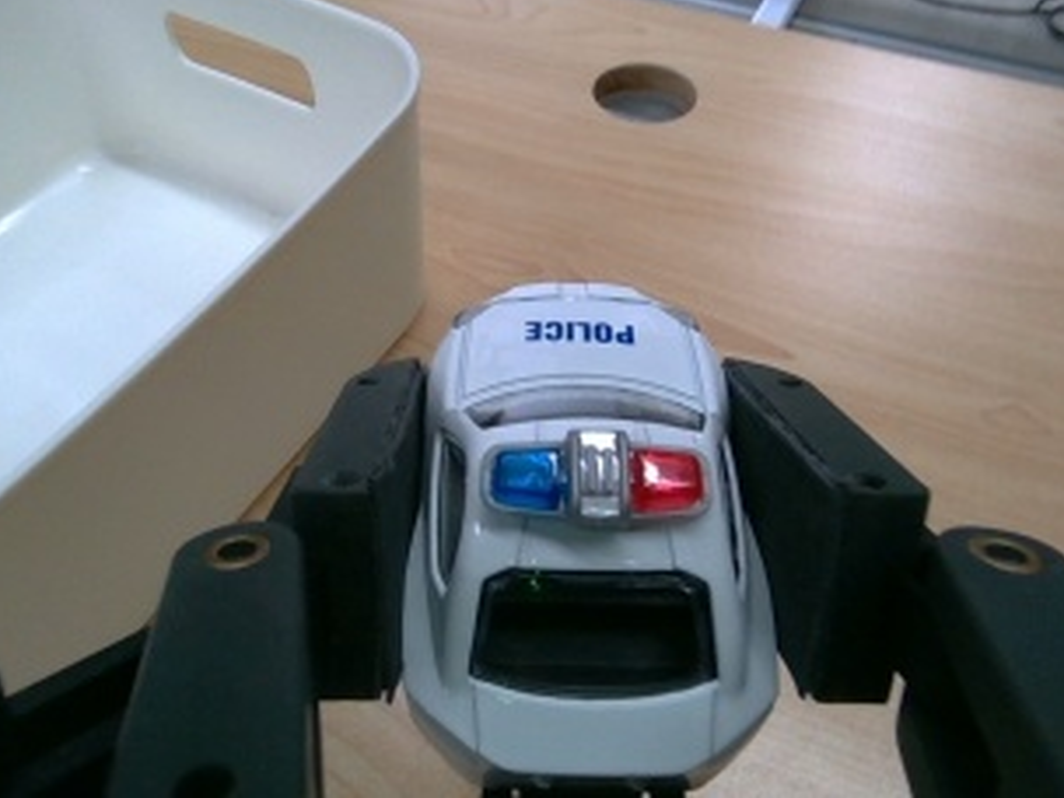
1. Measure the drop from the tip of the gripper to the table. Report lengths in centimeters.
11.8 cm
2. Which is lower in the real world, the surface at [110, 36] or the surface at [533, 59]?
the surface at [533, 59]
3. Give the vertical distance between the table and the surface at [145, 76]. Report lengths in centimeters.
4.4 cm
